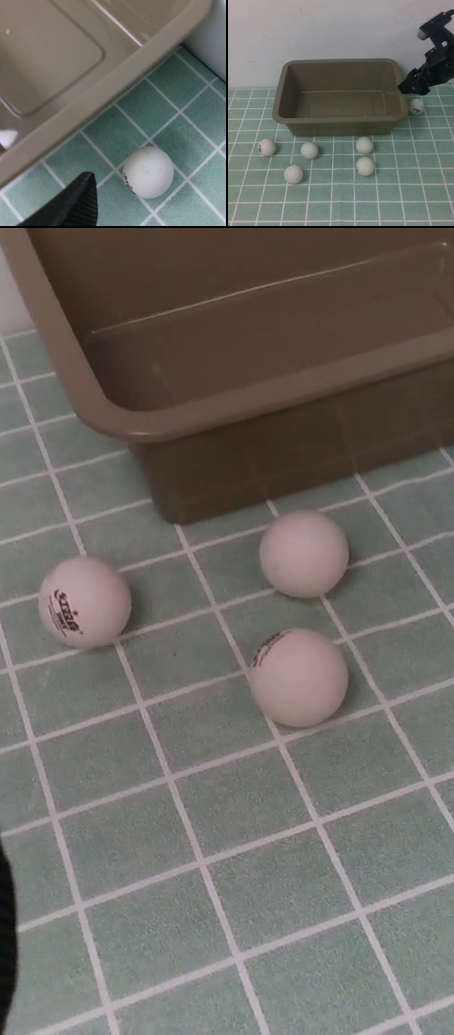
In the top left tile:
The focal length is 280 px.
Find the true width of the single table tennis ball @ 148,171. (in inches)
1.5 inches
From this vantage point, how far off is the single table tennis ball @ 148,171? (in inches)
Depth: 8.1 inches.
